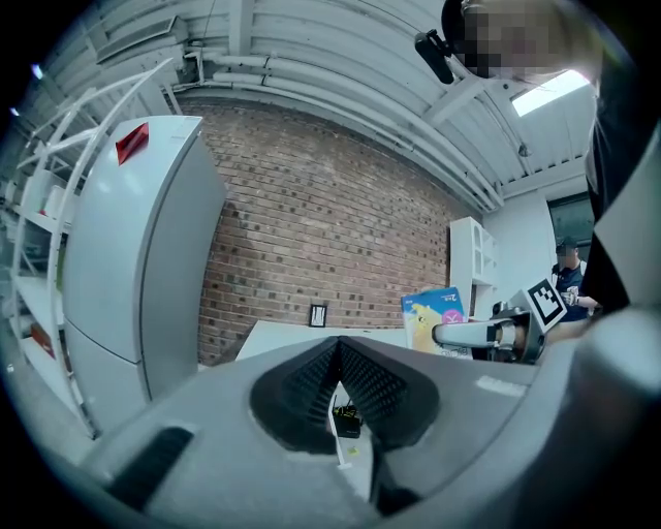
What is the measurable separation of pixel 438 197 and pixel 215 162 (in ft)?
7.318

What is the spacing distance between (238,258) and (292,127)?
1.160 m

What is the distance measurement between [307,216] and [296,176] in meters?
0.325

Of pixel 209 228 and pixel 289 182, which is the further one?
pixel 289 182

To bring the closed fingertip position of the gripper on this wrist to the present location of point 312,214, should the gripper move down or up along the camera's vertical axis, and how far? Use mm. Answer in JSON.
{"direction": "up", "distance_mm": 380}

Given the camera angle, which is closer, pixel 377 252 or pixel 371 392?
pixel 371 392

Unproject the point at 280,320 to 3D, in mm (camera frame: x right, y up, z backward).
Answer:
(-333, -384, -933)

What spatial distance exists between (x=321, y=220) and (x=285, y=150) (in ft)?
2.097

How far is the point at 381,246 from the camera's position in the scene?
122.7 cm

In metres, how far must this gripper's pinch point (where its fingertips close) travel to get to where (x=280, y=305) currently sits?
0.928

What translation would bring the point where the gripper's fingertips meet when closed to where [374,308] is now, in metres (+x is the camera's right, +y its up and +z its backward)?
(0.317, -0.316, -1.049)

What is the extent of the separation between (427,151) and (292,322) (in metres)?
1.986

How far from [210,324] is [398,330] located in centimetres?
136.1

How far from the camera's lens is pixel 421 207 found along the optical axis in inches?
57.04

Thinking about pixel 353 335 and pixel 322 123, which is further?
pixel 322 123

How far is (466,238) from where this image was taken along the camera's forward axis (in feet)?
4.275

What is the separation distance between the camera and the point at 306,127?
110.0 cm

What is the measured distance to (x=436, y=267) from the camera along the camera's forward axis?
1.443 m

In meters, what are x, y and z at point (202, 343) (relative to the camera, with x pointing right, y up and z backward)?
(-0.821, -0.525, -0.749)

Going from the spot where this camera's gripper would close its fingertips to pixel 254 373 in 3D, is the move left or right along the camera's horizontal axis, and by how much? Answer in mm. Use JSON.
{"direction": "left", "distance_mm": 42}

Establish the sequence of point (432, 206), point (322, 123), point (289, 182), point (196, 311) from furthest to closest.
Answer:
point (432, 206)
point (322, 123)
point (289, 182)
point (196, 311)

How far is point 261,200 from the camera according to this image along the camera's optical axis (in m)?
0.952

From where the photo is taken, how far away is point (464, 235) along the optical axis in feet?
4.357

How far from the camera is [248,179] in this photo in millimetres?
927

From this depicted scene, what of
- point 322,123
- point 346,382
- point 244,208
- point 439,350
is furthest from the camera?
point 322,123

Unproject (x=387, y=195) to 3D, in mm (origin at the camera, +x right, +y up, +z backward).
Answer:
(498, 588, -1300)

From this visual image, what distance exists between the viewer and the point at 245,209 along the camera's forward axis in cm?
91.3
